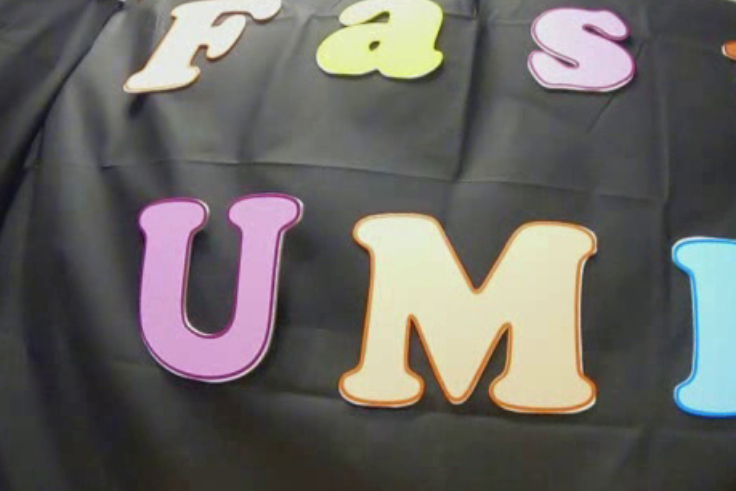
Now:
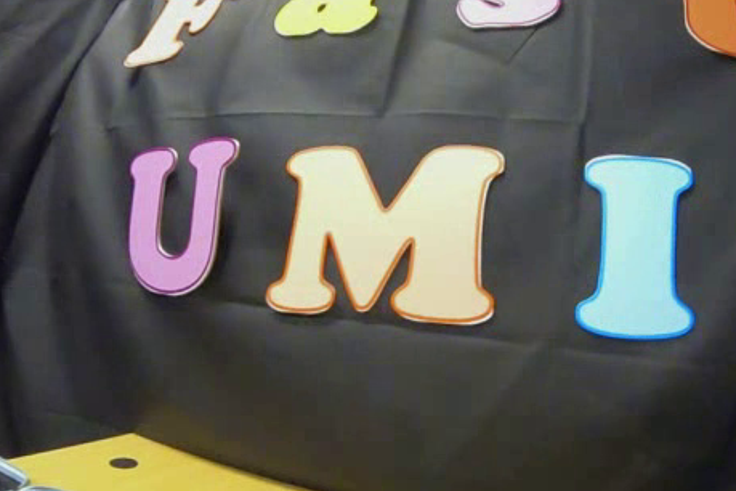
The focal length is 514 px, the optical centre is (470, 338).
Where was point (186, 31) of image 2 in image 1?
[203, 56]
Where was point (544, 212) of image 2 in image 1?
[636, 295]
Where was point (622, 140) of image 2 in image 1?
[703, 220]
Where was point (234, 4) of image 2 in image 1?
[262, 29]
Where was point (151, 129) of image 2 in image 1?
[165, 173]
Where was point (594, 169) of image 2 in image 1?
[680, 251]
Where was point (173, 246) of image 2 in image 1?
[209, 322]
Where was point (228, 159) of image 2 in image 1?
[287, 222]
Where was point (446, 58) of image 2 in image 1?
[521, 119]
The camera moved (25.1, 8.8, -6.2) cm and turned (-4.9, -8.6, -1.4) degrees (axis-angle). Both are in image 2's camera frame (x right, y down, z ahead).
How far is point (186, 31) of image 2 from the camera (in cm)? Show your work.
Same point in image 1: (203, 56)
Lens distortion: too large to triangulate
Estimated depth: about 84.3 cm
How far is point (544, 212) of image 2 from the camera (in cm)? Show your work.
Same point in image 1: (636, 295)
Lens distortion: too large to triangulate
Estimated depth: about 74.9 cm
